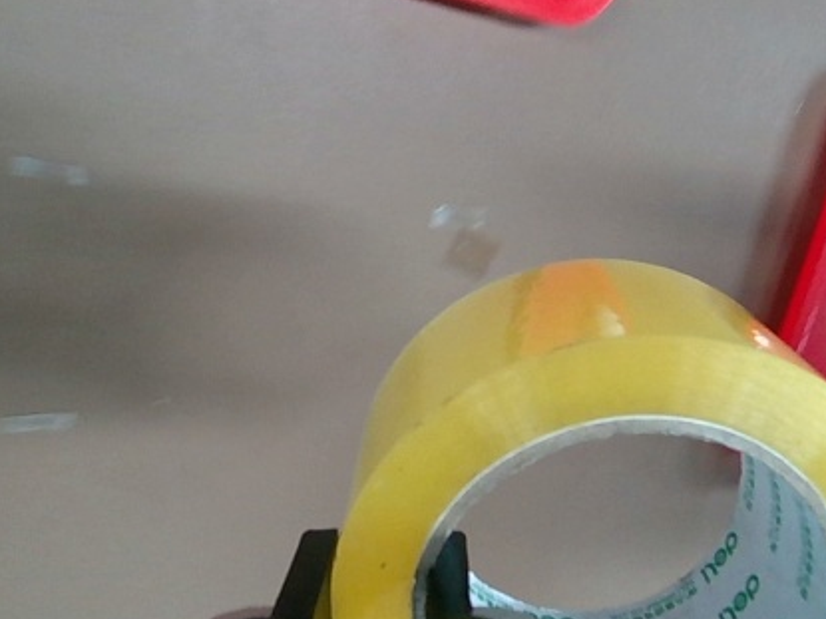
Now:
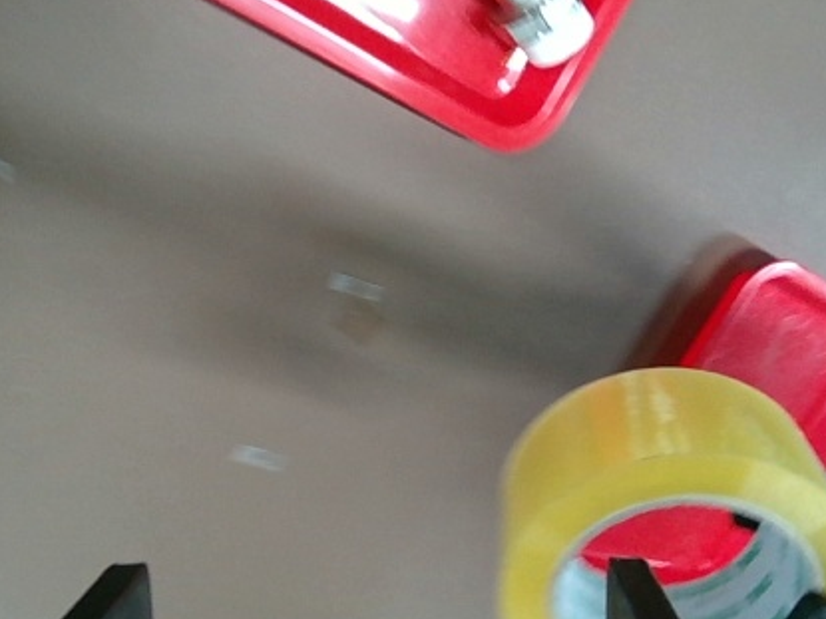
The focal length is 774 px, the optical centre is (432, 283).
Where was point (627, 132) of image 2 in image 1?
out of view
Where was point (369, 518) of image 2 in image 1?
[534, 464]
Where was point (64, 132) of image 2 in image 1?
[126, 121]
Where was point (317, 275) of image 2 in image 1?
[415, 213]
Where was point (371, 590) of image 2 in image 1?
[555, 541]
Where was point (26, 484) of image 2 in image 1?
[185, 500]
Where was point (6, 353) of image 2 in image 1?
[130, 367]
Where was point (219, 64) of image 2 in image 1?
[259, 10]
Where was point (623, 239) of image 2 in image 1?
[724, 99]
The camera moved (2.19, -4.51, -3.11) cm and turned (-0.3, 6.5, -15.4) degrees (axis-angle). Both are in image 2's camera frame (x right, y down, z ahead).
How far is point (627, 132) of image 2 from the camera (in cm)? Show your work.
Same point in image 1: out of view, so can't triangulate
Depth: about 51.5 cm
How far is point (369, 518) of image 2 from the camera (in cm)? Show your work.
Same point in image 1: (534, 464)
Lens distortion: small
Corrected for the turn = (534, 464) rotated by (0.3, -6.5, 15.4) degrees = (396, 468)
Disparity in y = 468 - 518 = -50 px
Pixels from centre = 468 - 283 = 185 px
Depth = (focal length * move down - pixels from centre * move ahead) / disparity = (774 * (-4.51) - 185 * (-3.11)) / (-50) = (-3490.74 - (-575.35)) / (-50) = -2915.39 / (-50) = 58.3 cm
